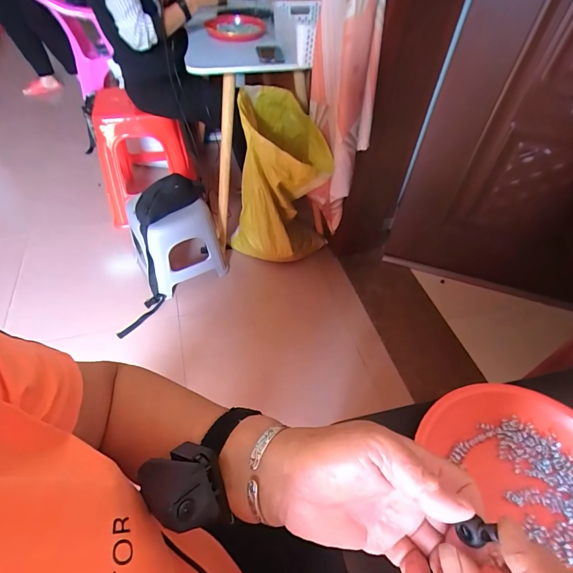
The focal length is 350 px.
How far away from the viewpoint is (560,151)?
3.424 feet

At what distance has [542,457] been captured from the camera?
1.054 ft

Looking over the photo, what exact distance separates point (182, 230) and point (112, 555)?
3.692 ft

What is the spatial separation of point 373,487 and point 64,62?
2605 millimetres

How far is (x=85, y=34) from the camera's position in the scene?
1.68m

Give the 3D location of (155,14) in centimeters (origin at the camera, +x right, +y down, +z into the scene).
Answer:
(-36.6, -75.6, 98.5)

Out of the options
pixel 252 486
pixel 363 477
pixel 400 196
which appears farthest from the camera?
pixel 400 196

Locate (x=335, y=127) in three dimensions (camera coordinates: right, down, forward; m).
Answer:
(0.149, -0.489, 1.092)

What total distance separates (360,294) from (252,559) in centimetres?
122.6

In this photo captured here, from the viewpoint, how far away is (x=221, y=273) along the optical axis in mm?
1466

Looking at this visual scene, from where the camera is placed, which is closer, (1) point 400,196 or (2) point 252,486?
(2) point 252,486

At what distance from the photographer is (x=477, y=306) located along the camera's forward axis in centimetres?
142.0

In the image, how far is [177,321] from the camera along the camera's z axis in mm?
1330

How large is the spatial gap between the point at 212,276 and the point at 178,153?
567mm

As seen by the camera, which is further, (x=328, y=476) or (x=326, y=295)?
(x=326, y=295)

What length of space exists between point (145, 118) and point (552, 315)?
1.69 metres

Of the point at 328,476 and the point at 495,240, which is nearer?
the point at 328,476

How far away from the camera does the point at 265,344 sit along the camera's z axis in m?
1.34

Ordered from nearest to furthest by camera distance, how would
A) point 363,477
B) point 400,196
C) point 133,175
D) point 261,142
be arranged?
point 363,477, point 261,142, point 400,196, point 133,175

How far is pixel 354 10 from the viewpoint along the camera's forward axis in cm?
85.6

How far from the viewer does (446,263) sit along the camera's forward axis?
58.86 inches

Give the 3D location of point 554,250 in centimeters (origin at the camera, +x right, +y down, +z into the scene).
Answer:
(95.4, -12.8, 126.6)

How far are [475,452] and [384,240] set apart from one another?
1304mm
